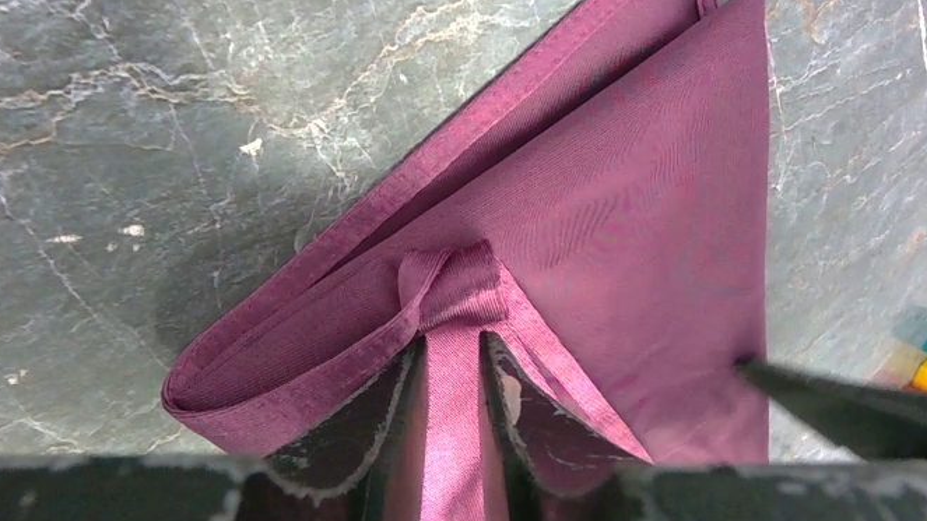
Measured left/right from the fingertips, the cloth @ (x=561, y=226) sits 3 centimetres to the right.
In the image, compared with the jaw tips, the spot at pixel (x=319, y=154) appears higher.
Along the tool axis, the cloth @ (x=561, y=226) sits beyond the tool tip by 4 centimetres.
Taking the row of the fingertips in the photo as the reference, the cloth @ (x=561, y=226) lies above it.
